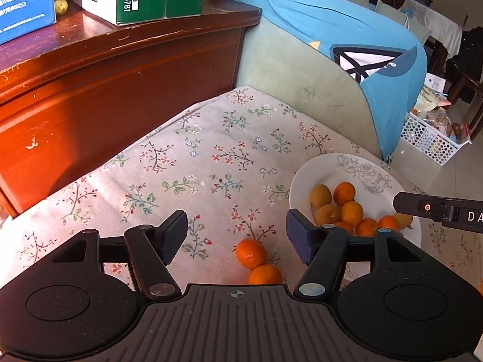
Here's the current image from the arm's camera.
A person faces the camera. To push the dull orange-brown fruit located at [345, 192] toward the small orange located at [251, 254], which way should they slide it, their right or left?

Right.

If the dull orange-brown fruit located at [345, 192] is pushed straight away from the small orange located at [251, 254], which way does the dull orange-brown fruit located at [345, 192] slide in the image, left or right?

Right.

